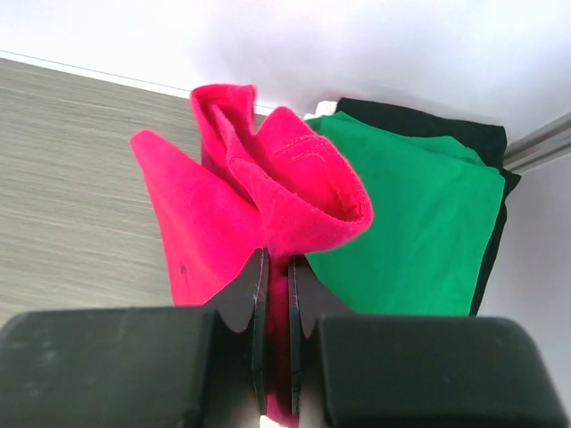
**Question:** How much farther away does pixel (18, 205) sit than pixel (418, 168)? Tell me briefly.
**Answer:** About 107 millimetres further away.

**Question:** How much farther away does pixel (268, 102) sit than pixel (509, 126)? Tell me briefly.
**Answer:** About 72 millimetres further away.

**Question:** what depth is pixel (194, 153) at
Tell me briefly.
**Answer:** Pixel (194, 153) sits about 473 millimetres away.

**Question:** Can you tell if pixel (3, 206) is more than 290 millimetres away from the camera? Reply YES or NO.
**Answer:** YES.

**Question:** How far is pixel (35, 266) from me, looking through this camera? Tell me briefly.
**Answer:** Roughly 441 millimetres.

